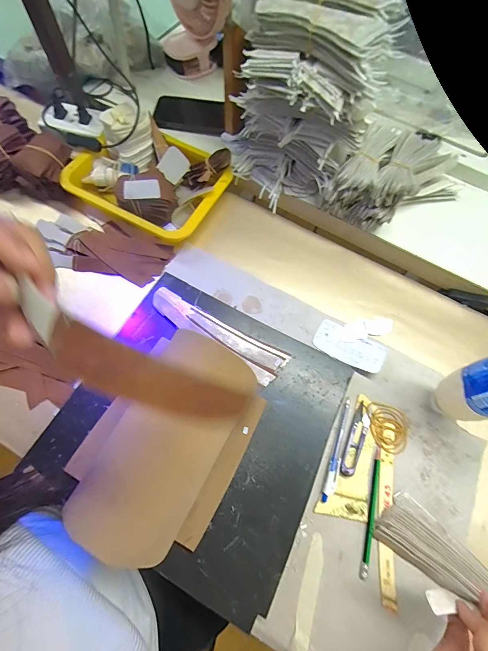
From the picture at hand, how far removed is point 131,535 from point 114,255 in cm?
40.0

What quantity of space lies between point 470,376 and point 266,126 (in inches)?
17.99

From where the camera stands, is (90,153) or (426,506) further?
(90,153)

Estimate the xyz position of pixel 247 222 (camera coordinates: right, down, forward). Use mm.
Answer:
(6, -181, 534)

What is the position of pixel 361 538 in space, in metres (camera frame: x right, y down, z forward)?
(0.143, 0.258, 0.385)

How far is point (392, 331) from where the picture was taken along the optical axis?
495 mm

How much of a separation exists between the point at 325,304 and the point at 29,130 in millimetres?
635

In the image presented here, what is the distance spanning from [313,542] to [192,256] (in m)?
0.435

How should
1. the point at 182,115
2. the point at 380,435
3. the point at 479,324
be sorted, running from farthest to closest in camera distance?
the point at 182,115, the point at 479,324, the point at 380,435

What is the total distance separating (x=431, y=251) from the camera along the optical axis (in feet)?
1.690

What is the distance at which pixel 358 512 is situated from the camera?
0.395 metres

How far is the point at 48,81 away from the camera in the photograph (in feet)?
1.926

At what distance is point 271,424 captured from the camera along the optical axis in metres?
0.386

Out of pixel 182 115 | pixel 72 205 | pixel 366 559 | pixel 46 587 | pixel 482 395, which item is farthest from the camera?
pixel 182 115

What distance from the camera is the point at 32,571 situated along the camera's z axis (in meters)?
0.211

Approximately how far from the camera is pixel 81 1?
517 mm

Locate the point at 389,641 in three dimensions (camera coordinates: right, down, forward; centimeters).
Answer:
(16.0, 34.8, 35.4)

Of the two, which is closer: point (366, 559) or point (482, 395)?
point (482, 395)

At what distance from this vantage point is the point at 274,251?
0.530m

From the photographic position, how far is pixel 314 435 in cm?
38.5

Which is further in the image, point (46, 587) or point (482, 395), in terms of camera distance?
point (482, 395)

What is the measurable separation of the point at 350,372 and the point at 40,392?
425 millimetres

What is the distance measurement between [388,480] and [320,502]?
0.095 m
